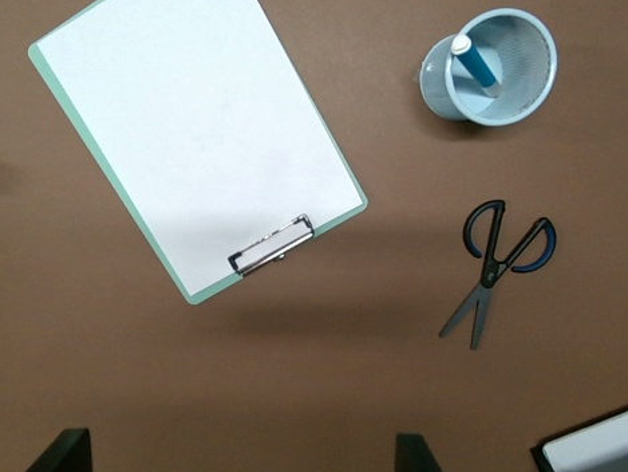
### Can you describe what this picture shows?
On a brown surface there is a green clipboard with white paper, a pair of dark-handled scissors, a light blue mesh cup with a blue and white marker in it, and part of a white object with a dark edge in the corner.

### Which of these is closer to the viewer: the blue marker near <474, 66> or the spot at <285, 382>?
blue marker near <474, 66>

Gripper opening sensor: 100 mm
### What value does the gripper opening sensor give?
100 mm

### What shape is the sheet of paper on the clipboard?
The sheet of paper is rectangular.

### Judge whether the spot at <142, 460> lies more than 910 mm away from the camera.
No.

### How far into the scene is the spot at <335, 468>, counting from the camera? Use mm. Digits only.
600

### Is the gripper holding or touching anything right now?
No, its two dark fingers are apart with nothing between them.

